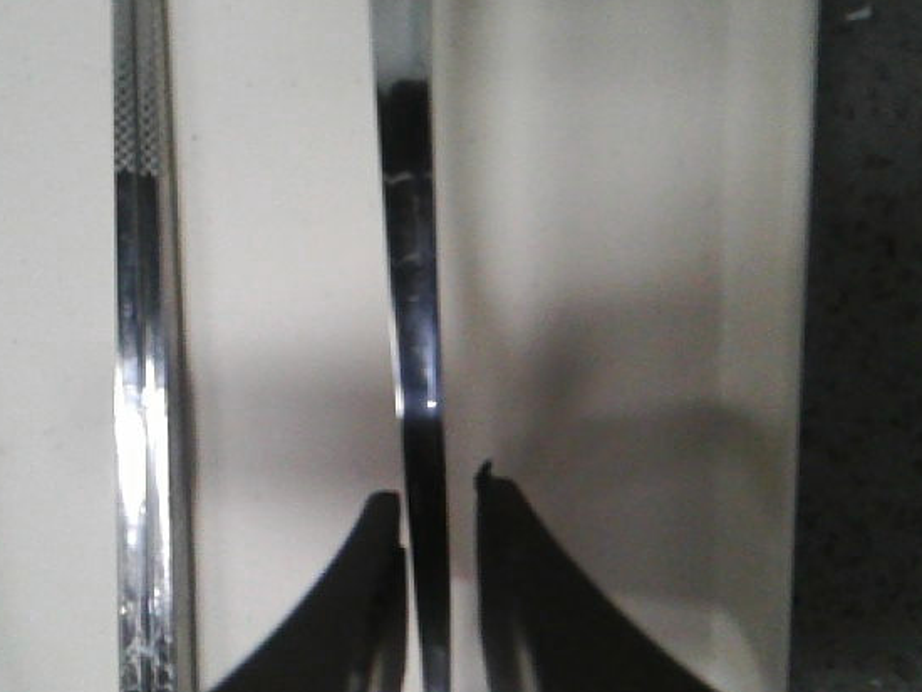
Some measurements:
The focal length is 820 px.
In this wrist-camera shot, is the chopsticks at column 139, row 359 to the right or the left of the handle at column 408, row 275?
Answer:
left
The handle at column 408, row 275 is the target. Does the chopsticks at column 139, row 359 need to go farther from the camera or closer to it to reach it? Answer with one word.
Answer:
closer
